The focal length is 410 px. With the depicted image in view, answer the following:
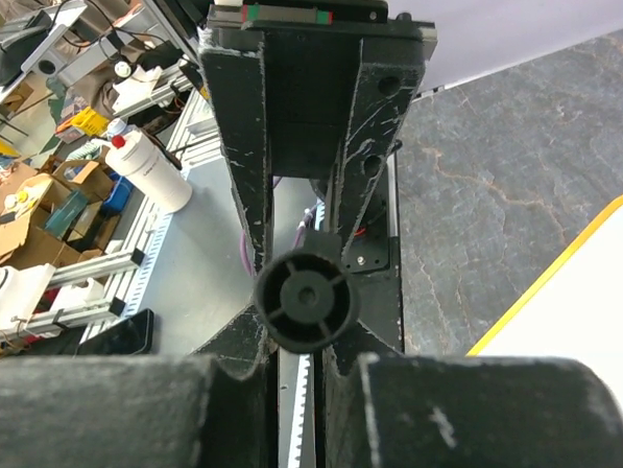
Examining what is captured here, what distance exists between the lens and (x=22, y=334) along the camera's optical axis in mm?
795

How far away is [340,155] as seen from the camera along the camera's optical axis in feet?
0.544

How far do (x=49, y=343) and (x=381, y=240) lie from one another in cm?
69.1

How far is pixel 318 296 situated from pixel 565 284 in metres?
0.274

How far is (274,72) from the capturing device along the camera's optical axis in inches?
5.83

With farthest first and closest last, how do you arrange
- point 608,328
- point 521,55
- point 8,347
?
point 8,347, point 521,55, point 608,328

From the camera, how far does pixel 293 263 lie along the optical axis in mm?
76

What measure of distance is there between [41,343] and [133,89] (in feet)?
2.926

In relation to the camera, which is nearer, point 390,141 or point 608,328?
point 390,141

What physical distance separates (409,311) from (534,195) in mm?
207

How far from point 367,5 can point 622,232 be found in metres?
0.229

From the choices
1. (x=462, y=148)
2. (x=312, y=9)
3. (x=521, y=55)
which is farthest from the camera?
(x=521, y=55)

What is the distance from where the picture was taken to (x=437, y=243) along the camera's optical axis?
0.517m

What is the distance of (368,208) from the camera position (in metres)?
0.565

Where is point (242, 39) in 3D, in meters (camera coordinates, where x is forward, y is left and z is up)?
(0.127, 0.022, 0.062)

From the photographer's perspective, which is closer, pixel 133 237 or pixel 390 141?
pixel 390 141

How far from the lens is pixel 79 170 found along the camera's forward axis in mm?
2719

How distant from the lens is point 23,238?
6.516 feet

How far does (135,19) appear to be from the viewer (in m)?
0.700

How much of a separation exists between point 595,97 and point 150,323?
28.55 inches

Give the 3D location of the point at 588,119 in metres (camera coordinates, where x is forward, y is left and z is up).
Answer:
(0.521, -0.352, 0.146)

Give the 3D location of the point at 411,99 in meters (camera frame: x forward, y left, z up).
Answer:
(0.139, -0.034, 0.046)

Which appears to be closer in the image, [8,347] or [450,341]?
[450,341]
